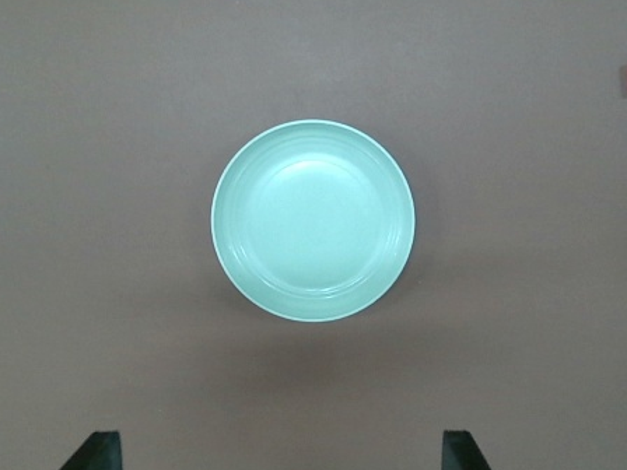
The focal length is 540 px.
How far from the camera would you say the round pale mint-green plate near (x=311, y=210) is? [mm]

543 millimetres

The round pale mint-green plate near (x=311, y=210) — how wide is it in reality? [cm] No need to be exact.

20 centimetres

